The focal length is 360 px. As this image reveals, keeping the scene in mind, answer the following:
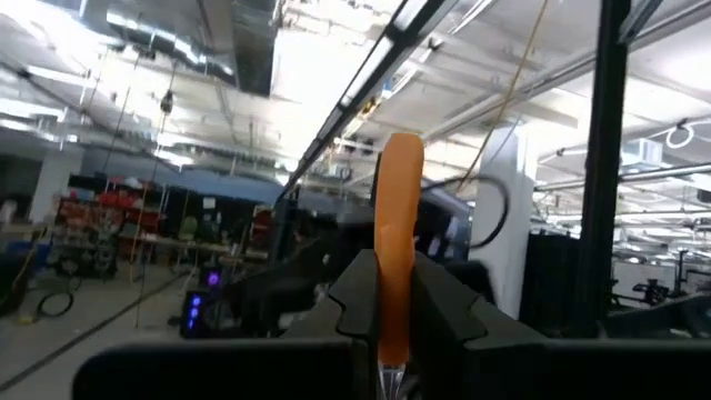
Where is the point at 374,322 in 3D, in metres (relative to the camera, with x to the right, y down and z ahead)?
(0.003, 0.022, 0.067)

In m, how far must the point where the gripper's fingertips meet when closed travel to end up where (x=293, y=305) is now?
0.234

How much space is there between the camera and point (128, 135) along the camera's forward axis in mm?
4733

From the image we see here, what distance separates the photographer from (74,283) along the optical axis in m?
4.387

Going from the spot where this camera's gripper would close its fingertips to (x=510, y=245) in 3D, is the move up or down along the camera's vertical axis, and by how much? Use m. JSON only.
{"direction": "down", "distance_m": 0.405}

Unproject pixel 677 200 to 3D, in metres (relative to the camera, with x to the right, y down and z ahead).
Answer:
(3.781, -0.033, 4.222)

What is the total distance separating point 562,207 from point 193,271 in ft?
15.749

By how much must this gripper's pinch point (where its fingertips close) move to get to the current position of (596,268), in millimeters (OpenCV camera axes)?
(304, 67, 363)

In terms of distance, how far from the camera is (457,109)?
3734 millimetres

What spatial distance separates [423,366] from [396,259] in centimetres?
2.6

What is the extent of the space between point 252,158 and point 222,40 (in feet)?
7.536

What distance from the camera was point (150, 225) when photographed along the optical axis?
15.441 ft

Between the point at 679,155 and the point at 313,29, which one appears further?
the point at 679,155

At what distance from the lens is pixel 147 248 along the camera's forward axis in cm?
467.3

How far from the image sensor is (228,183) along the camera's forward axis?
16.284 feet

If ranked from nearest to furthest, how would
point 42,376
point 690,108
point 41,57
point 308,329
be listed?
point 308,329 → point 42,376 → point 690,108 → point 41,57

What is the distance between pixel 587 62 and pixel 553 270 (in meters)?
2.099

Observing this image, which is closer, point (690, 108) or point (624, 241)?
point (690, 108)

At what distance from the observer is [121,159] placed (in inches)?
185.01

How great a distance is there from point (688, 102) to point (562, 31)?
4.860 feet

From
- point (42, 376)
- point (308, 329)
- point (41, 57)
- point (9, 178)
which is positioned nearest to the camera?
point (308, 329)

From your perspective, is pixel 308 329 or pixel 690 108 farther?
pixel 690 108

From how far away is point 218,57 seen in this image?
123.43 inches

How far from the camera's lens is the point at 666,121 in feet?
10.815

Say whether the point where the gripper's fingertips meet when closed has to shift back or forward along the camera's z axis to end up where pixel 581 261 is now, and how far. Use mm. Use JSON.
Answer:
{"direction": "forward", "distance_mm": 375}

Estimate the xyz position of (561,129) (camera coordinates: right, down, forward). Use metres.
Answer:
(2.028, -0.739, 3.569)

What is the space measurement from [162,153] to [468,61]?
4045 millimetres
